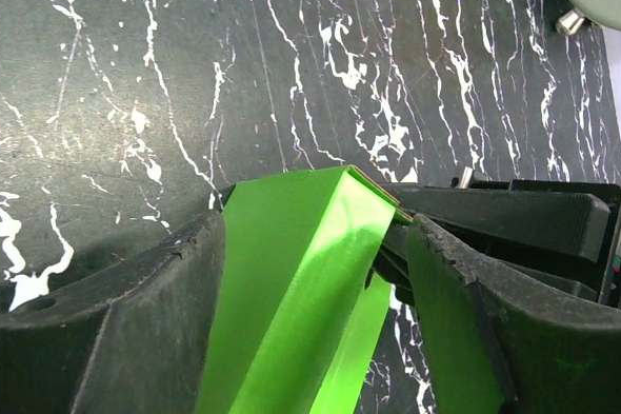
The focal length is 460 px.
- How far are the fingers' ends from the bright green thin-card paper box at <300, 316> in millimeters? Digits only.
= 30
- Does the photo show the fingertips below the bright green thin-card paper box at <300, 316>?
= no
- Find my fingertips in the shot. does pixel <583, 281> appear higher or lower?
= lower
